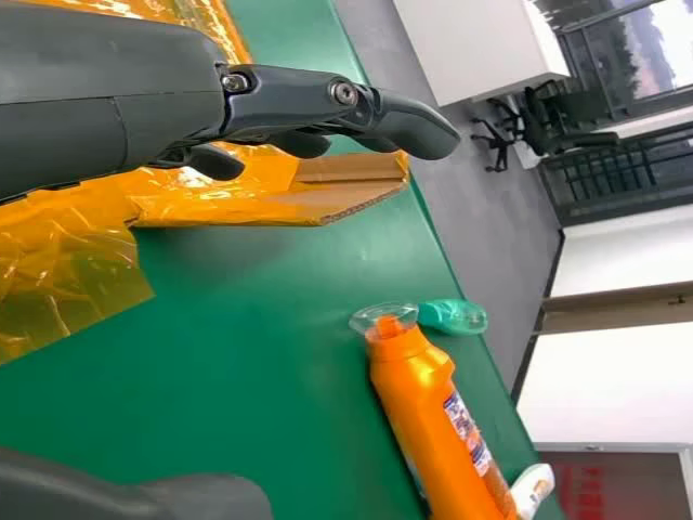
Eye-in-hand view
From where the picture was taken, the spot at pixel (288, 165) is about 37.0 centimetres away.
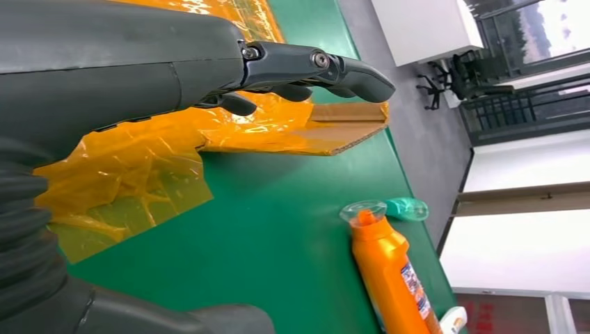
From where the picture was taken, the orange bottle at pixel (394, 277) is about 46.4 centimetres away.
